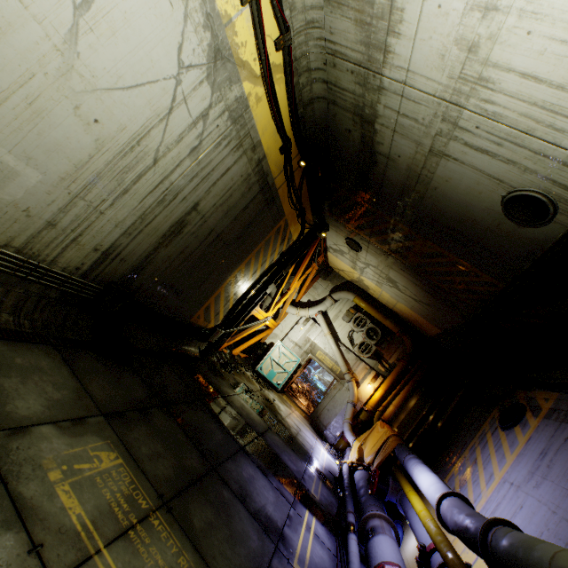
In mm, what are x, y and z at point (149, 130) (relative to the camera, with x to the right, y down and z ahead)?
(-2040, -2336, 4309)

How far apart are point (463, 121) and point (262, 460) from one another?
792cm

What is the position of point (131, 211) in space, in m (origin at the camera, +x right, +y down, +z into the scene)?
(-2.63, -1.25, 4.91)

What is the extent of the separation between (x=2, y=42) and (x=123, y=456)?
4.75 m

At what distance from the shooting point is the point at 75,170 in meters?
3.90

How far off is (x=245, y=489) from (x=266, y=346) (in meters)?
10.7

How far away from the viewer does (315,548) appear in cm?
520

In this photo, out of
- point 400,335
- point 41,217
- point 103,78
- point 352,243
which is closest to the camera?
point 103,78

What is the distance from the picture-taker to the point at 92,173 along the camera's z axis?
4078mm

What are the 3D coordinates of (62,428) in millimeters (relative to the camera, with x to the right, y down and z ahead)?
(-2645, 1723, 3393)

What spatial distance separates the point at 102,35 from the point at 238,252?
5442mm

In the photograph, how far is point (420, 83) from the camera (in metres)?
4.74

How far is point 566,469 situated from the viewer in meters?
4.92

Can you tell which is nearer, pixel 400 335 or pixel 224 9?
pixel 224 9

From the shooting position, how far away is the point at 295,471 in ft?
24.8

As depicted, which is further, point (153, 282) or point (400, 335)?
point (400, 335)

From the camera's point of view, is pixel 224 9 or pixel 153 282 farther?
pixel 153 282

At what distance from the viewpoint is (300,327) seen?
50.6ft

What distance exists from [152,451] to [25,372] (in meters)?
2.00

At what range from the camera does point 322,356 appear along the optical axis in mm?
15305

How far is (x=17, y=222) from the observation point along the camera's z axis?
3750 mm

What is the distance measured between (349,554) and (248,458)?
8.38ft

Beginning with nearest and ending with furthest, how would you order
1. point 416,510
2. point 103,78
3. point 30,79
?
point 30,79, point 103,78, point 416,510
